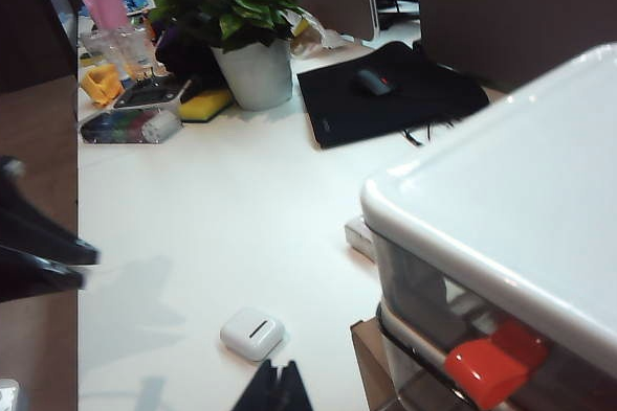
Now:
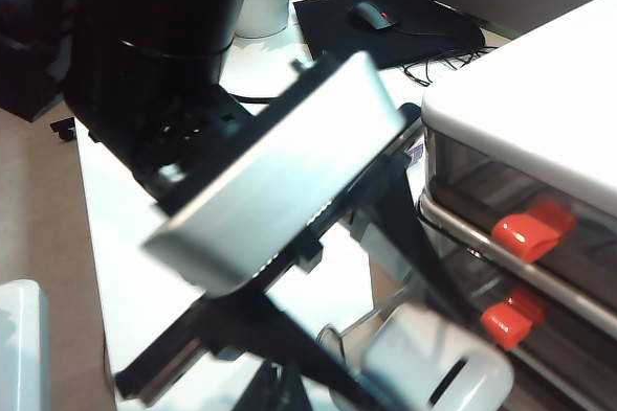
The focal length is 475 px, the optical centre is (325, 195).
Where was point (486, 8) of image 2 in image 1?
[486, 68]
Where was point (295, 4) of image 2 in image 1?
[299, 76]
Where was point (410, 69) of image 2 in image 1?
[411, 133]
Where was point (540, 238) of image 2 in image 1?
[500, 378]
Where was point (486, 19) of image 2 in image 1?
[487, 78]
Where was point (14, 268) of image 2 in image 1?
[32, 348]
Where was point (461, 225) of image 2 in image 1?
[423, 343]
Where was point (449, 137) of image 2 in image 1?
[389, 242]
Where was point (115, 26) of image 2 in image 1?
moved
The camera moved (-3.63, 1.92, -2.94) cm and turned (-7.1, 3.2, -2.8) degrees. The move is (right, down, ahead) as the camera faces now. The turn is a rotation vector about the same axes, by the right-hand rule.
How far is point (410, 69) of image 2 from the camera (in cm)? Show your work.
Same point in image 1: (411, 133)
Lens distortion: small
Corrected for the turn = (411, 133) rotated by (7.1, -3.2, 2.8) degrees = (390, 76)
Disparity in x = 390 − 410 = -20 px
Pixels from centre = 390 − 325 = 65 px
Depth = (focal length × move right − pixels from centre × move ahead) ÷ disparity = (475 × (-3.63) − 65 × (-2.94)) ÷ (-20) = (-1724.25 − (-191.1)) ÷ (-20) = -1533.15 ÷ (-20) = 76.7 cm
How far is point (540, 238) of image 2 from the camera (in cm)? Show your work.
Same point in image 1: (500, 378)
Lens distortion: small
Corrected for the turn = (500, 378) rotated by (7.1, -3.2, 2.8) degrees = (457, 318)
Disparity in x = 457 − 540 = -83 px
Pixels from centre = 457 − 325 = 132 px
Depth = (focal length × move right − pixels from centre × move ahead) ÷ disparity = (475 × (-3.63) − 132 × (-2.94)) ÷ (-83) = (-1724.25 − (-388.08)) ÷ (-83) = -1336.17 ÷ (-83) = 16.1 cm
